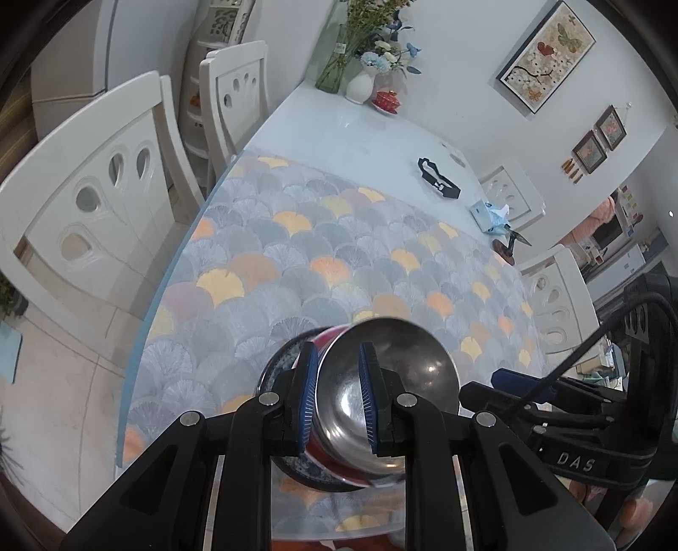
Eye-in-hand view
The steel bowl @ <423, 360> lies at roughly 189 mm from the camera.
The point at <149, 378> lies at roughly 190 mm from the camera.
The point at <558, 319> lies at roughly 517 mm from the camera.
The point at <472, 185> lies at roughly 810 mm from the camera.
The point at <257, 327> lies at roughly 267 mm from the camera.
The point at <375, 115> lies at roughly 797 mm from the camera.
